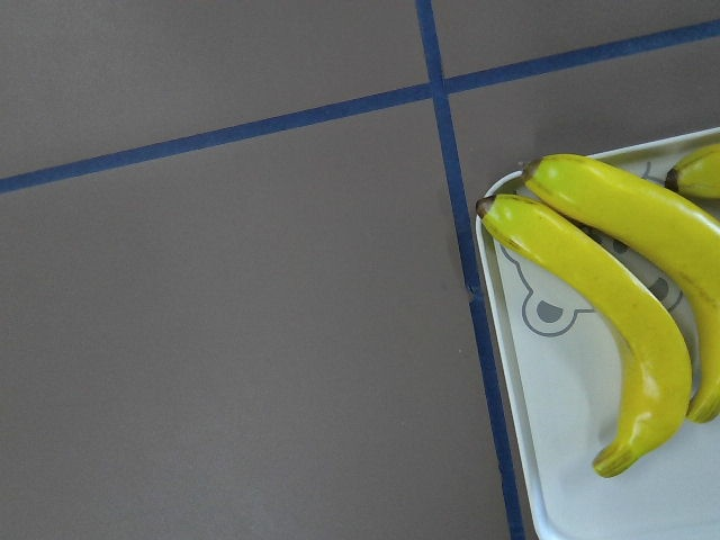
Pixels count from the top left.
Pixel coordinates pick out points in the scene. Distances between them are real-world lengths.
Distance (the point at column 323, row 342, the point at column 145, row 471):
0.167 m
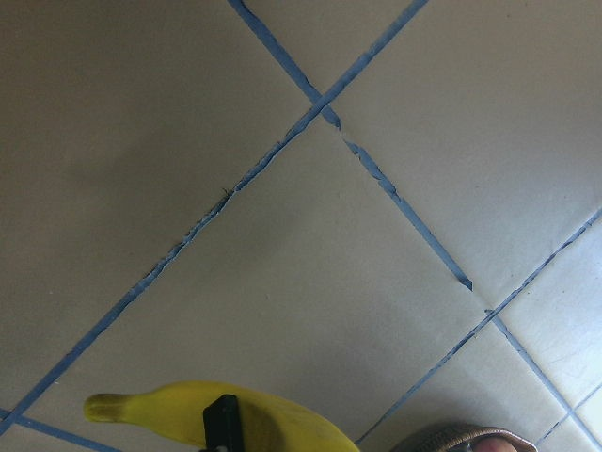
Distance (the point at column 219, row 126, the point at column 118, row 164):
0.083 m
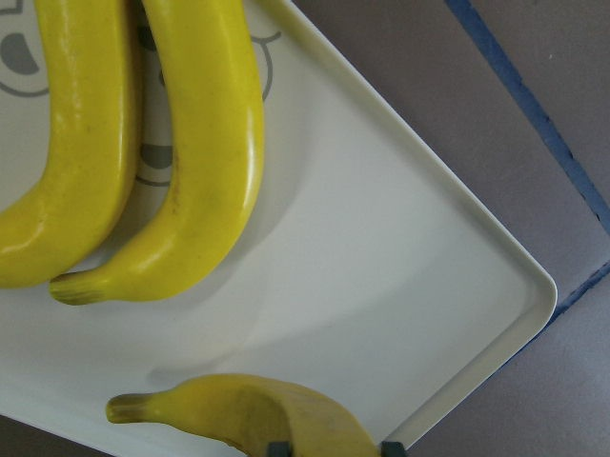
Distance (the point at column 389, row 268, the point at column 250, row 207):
0.112 m
